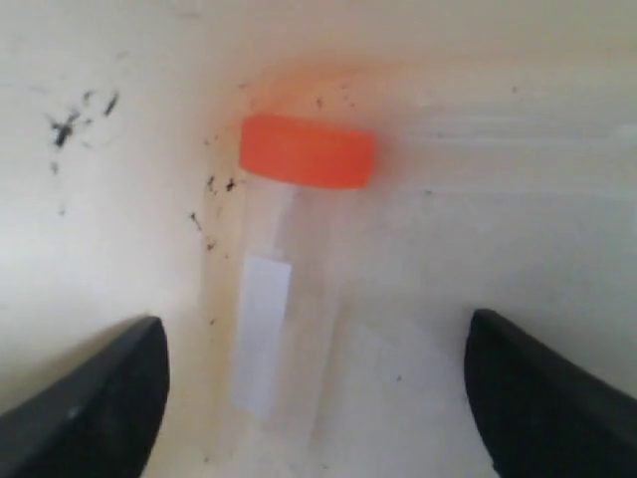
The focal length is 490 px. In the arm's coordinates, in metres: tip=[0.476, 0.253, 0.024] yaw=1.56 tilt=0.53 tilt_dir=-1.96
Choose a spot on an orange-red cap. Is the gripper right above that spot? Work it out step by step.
Orange-red cap: pixel (300, 151)
Where the gripper would land: (354, 317)
Gap right in the picture ~ -0.006 m
Gap up in the picture ~ 0.048 m
Picture right, in the arm's axes = (cos(yaw), sin(yaw)) = (cos(1.56), sin(1.56)) = (0.011, 1.000)
Picture up, in the arm's axes = (-sin(yaw), cos(yaw)) = (-1.000, 0.011)
Move = gap right * picture right + gap up * picture up = -0.006 * (0.011, 1.000) + 0.048 * (-1.000, 0.011) = (-0.048, -0.005) m
Goal = tip + move = (0.476, 0.253) + (-0.048, -0.005) = (0.428, 0.248) m
Length of the move = sqrt((-0.048)**2 + (-0.005)**2) = 0.048 m
Lined up (within 0.02 m)? 0.048 >= 0.02, so no
